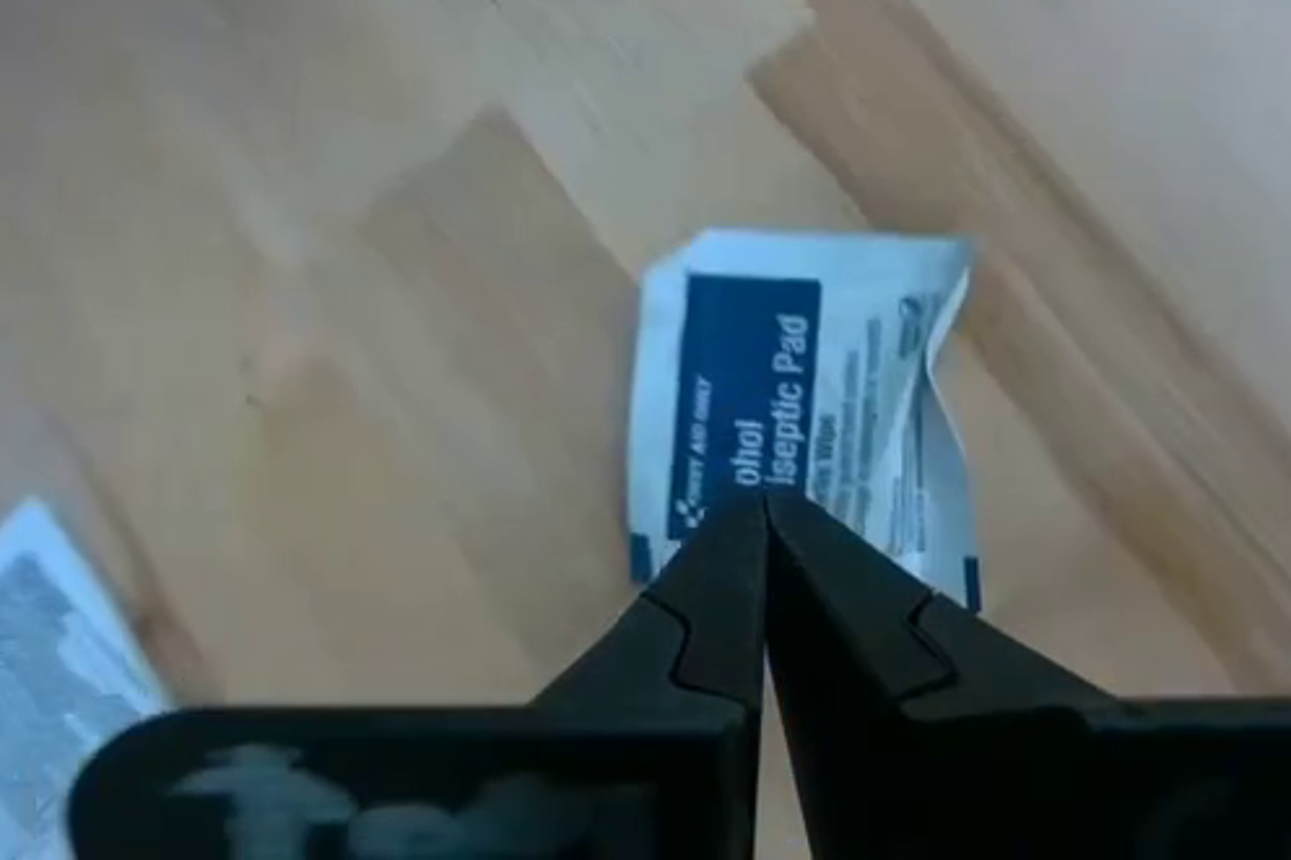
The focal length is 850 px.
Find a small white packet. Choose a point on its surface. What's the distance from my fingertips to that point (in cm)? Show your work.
Where the fingertips would meet: pixel (779, 535), depth ≈ 10.9 cm
Small white packet: pixel (796, 323), depth ≈ 11.4 cm
Ahead = object depth - fingertip depth = 11.4 - 10.9 = 0.5 cm
Right of the fingertips ≈ 0.3 cm
Down from the fingertips ≈ -2.8 cm
Straight-line distance = sqrt(ahead^2 + right^2 + down^2) = sqrt(0.5^2 + 0.3^2 + (-2.8)^2) = 2.9 cm
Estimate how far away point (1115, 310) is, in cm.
11.0
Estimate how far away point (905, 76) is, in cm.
11.5
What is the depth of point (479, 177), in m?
0.124
